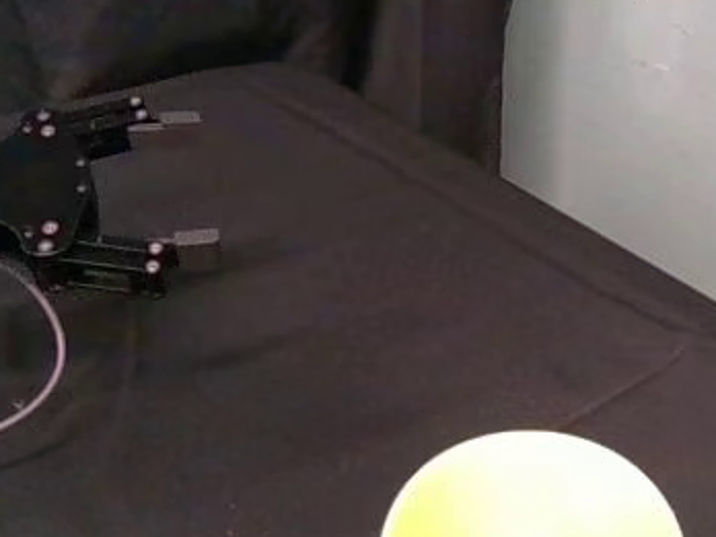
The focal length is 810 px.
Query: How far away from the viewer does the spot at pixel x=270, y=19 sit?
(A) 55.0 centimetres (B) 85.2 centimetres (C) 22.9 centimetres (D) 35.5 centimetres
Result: B
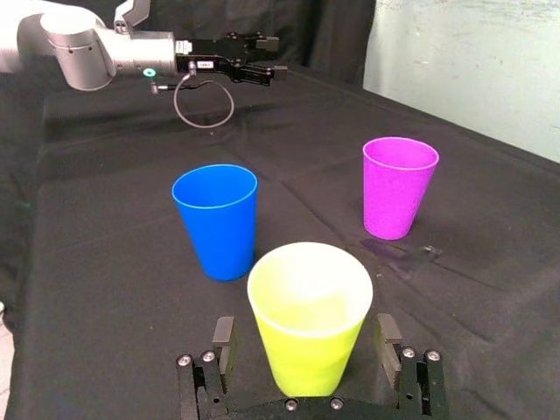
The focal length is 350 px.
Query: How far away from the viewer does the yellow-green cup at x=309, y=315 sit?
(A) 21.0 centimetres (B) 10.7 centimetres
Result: A
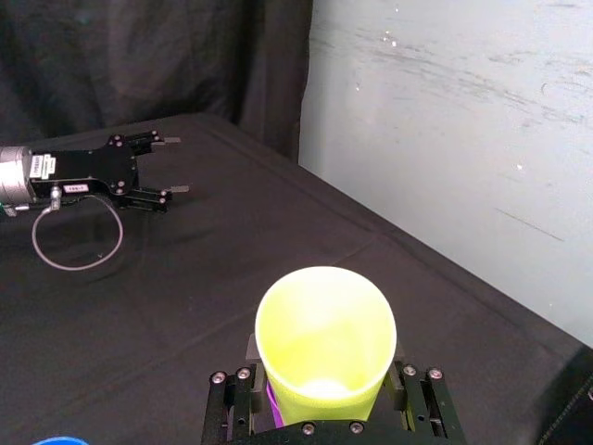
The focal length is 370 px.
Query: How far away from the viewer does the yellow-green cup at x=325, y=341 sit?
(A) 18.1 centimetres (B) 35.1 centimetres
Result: A
